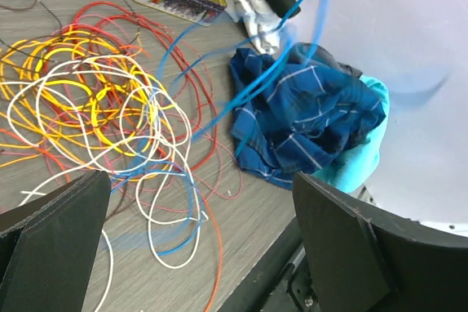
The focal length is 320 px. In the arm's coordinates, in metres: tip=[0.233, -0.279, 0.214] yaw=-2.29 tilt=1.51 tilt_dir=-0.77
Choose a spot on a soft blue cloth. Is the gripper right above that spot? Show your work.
Soft blue cloth: pixel (347, 172)
Going straight down, the gripper lands at: (62, 267)
Error right in the picture ≈ 0.382 m
Error up in the picture ≈ 0.187 m
Picture right, in the arm's axes = (cos(yaw), sin(yaw)) = (cos(-2.29), sin(-2.29)) = (-0.659, -0.752)
Picture up, in the arm's axes = (-sin(yaw), cos(yaw)) = (0.752, -0.659)
Move = error right × picture right + error up × picture up = 0.382 × (-0.659, -0.752) + 0.187 × (0.752, -0.659) = (-0.111, -0.410) m
Goal = tip + move = (0.233, -0.279) + (-0.111, -0.410) = (0.122, -0.689) m
Distance to move = √((-0.111)² + (-0.410)²) = 0.425 m
Lined up (within 0.02 m)? 0.425 ≥ 0.02, so no
